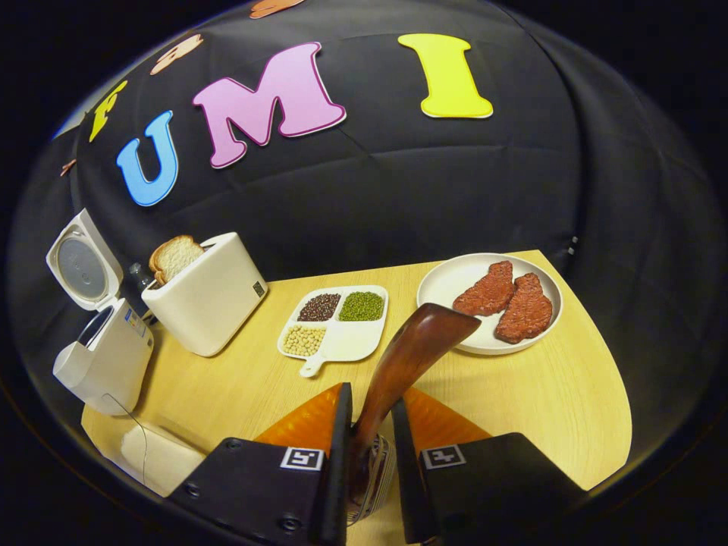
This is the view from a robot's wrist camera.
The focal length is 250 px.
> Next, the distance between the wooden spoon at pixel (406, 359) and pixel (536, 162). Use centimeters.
56.9 cm
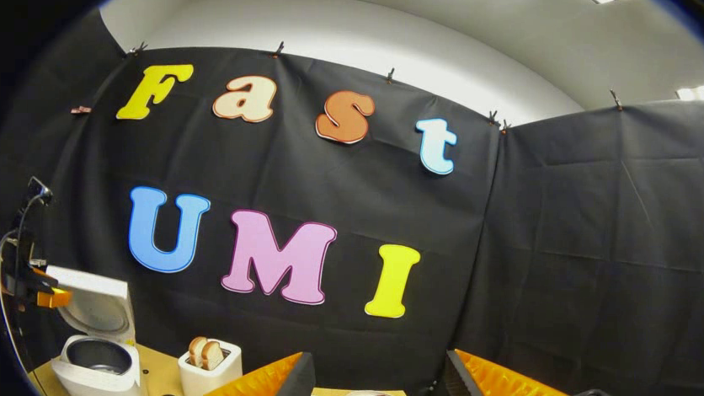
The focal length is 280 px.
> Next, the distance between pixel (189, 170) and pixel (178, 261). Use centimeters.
35.2 cm
